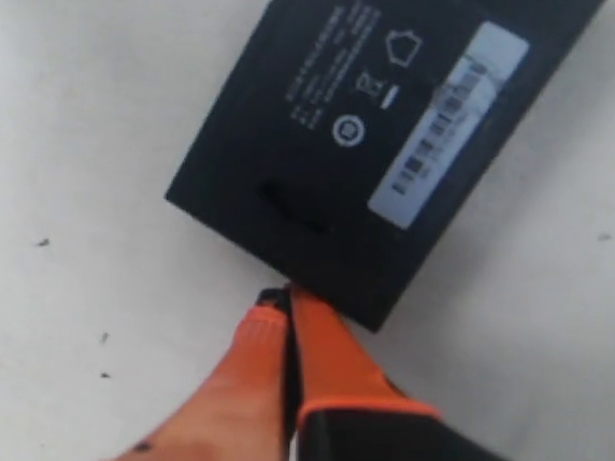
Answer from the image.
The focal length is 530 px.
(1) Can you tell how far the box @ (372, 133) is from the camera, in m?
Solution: 0.102
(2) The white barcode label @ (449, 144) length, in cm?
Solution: 4.1
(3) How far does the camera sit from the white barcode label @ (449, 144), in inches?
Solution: 3.9
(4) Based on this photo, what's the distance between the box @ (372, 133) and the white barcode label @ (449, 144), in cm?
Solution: 1.4
